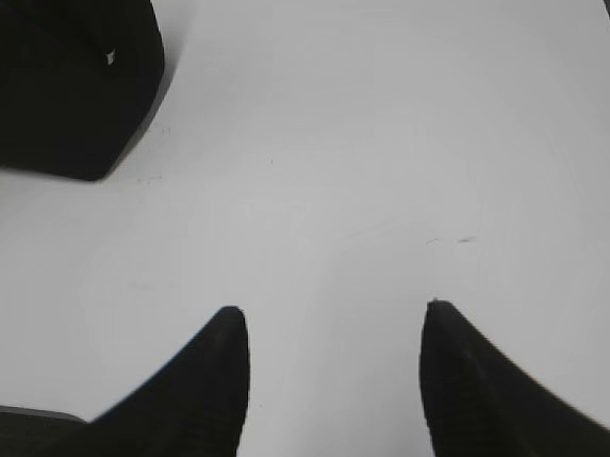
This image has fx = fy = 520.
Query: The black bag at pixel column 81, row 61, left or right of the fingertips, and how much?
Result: Left by 158 mm.
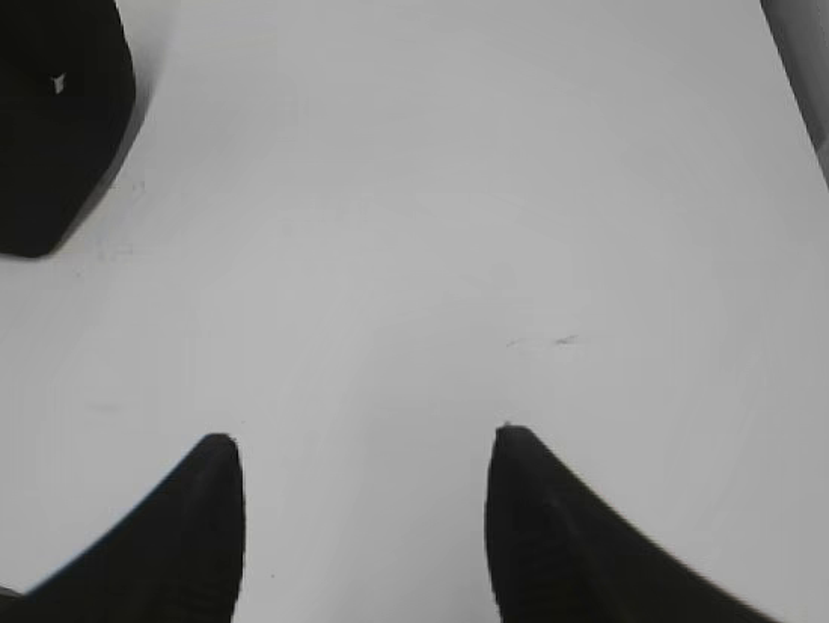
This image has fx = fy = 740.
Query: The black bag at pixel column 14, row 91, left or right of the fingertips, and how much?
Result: Left by 155 mm.
